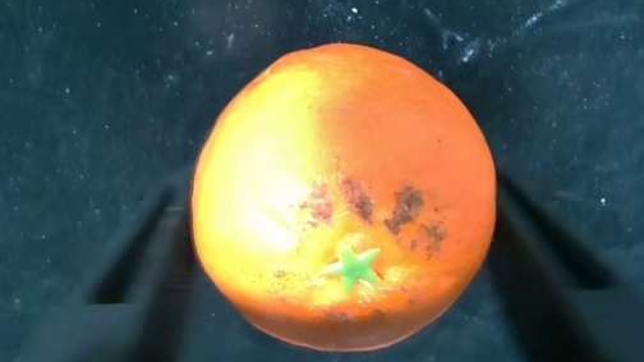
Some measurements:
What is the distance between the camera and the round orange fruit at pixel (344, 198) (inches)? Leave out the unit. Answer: 2.7
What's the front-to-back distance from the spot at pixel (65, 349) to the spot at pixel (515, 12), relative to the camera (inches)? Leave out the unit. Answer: 2.8
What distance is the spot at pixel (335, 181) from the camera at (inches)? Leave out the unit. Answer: 2.7
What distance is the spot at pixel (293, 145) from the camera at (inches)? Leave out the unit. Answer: 2.8
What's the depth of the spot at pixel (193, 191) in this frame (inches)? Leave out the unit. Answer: 3.3
